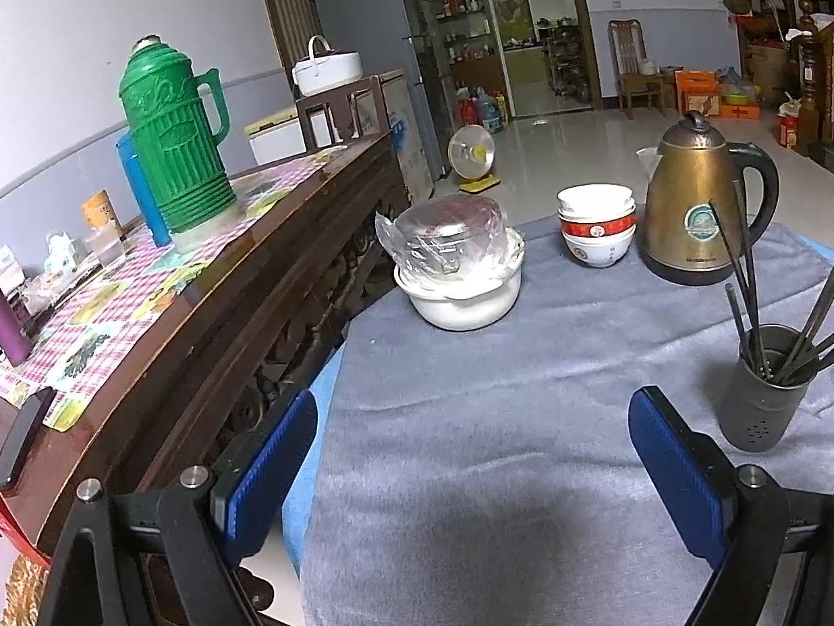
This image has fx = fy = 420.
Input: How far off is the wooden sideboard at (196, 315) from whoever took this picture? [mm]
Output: 353 mm
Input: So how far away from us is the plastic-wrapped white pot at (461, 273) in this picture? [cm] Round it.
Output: 50 cm
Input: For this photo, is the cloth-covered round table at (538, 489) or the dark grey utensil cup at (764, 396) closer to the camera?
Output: the dark grey utensil cup
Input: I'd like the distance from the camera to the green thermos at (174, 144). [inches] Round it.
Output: 18 in
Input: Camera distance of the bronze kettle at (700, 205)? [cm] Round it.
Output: 48 cm
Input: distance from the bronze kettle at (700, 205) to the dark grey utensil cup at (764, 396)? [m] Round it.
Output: 0.29 m
